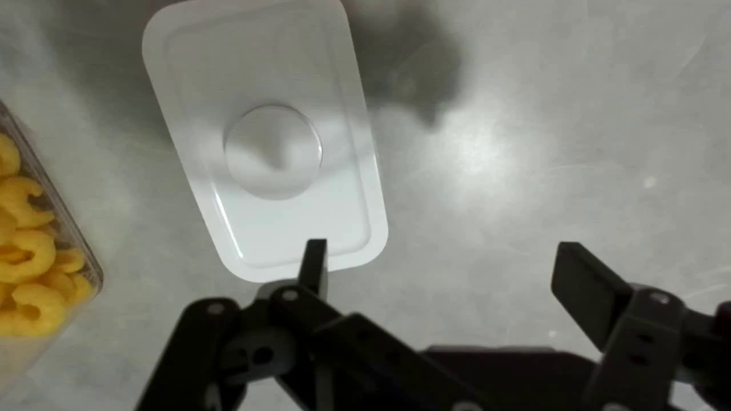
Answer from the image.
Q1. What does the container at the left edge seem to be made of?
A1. It seems to be made of clear plastic.

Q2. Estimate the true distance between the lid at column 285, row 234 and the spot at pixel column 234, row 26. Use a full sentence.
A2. From the lid at column 285, row 234 to the spot at pixel column 234, row 26 it is 0.116 m.

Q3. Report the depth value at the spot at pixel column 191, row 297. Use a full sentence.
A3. Relative to the camera, the spot at pixel column 191, row 297 sits at a depth of 0.313 m.

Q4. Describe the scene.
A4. A white rectangular object with rounded corners and a round knob lies on a grey surface. At the left edge is part of a clear container holding curved yellow pieces. Black gripper fingers reach in from the bottom and right.

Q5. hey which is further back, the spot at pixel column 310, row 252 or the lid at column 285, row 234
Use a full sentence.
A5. From the camera's viewpoint, the farther of the spot at pixel column 310, row 252 and the lid at column 285, row 234 is the lid at column 285, row 234.

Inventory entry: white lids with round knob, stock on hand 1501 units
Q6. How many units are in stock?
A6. 1501 units

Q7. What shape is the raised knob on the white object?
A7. Round, like a disc

